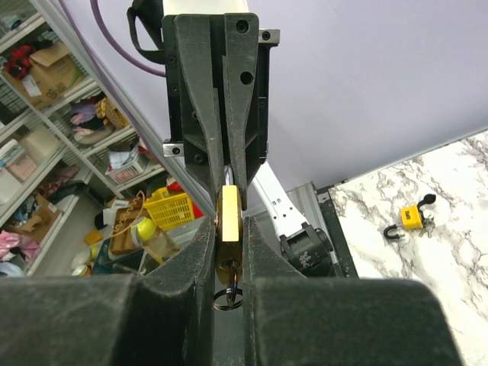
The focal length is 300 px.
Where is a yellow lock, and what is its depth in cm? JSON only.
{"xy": [410, 213], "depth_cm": 60.5}
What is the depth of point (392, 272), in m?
0.567
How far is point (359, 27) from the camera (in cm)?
60.9
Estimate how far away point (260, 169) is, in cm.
57.4
